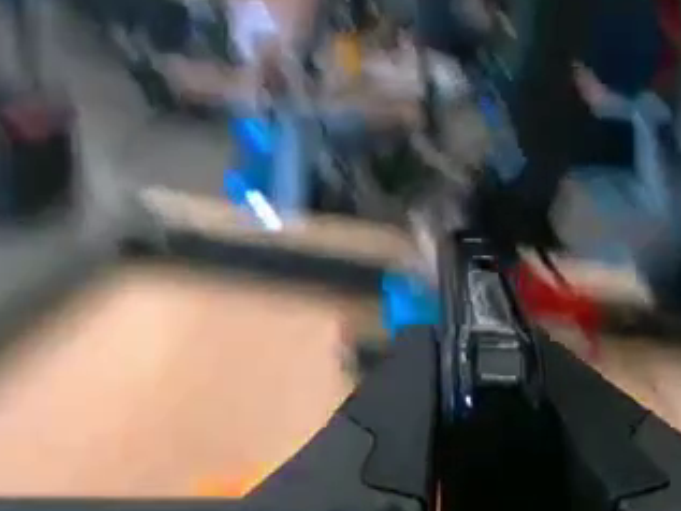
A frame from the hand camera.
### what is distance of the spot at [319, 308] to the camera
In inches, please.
I'd say 26.4 in.

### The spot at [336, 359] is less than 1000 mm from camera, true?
Yes.

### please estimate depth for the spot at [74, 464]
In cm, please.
I'd say 44.5 cm.

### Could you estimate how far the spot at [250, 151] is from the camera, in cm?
250.0 cm from the camera.

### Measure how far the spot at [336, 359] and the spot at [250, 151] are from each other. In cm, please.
About 199.4 cm.

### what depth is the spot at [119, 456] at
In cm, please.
The depth is 45.6 cm.

